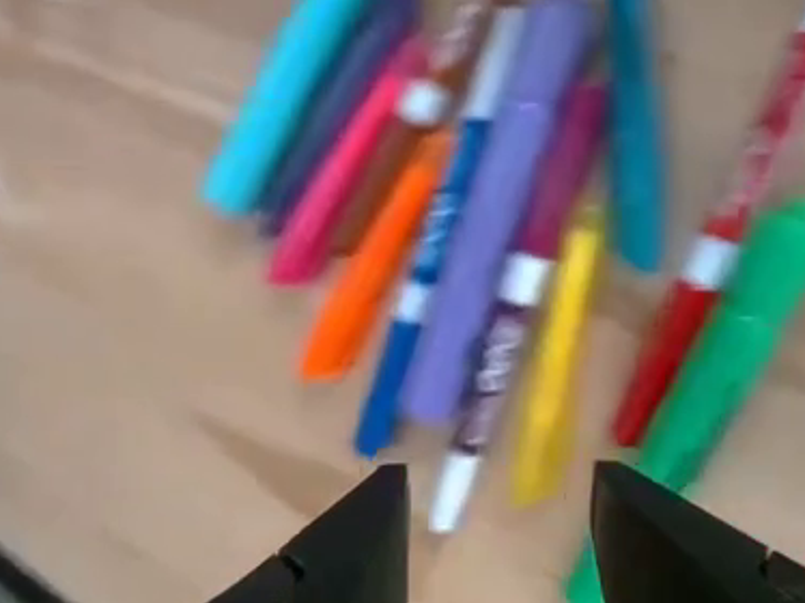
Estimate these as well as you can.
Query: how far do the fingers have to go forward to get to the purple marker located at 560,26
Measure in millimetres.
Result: 97
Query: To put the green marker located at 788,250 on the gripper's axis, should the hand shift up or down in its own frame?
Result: up
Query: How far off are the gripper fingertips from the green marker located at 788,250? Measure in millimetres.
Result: 96
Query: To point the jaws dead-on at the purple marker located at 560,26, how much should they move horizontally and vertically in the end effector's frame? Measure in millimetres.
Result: 18 right and 75 up
